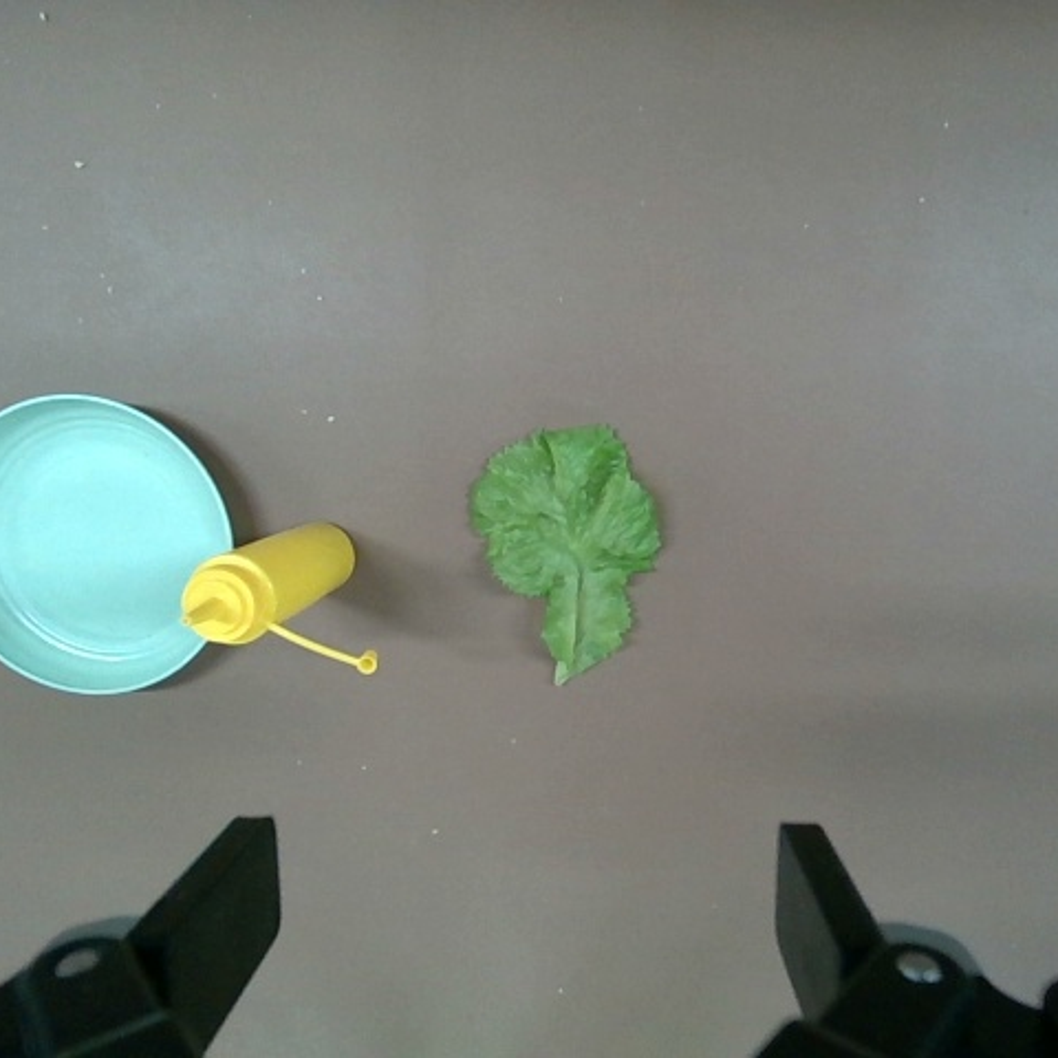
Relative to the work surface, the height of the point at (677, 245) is 0.0 centimetres.
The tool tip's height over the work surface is 40.3 centimetres.
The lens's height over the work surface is 55.6 centimetres.
